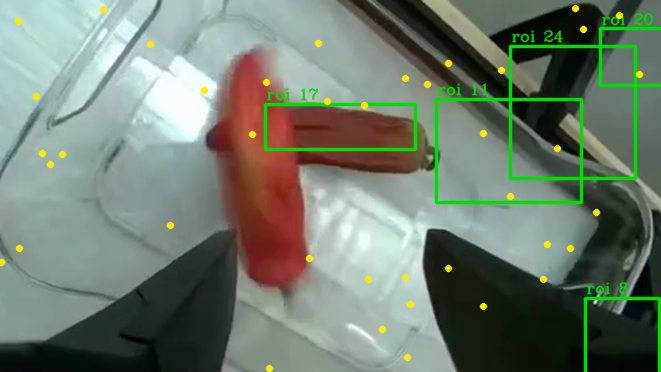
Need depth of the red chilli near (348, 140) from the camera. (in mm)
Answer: roughly 254 mm
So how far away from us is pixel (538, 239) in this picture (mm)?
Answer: roughly 344 mm
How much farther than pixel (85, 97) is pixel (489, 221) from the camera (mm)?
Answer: roughly 90 mm
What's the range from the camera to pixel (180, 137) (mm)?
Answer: roughly 258 mm
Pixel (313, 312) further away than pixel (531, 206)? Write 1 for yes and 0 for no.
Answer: 0
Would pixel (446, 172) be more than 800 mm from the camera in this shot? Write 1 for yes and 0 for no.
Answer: 0
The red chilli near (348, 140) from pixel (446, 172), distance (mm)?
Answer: roughly 94 mm
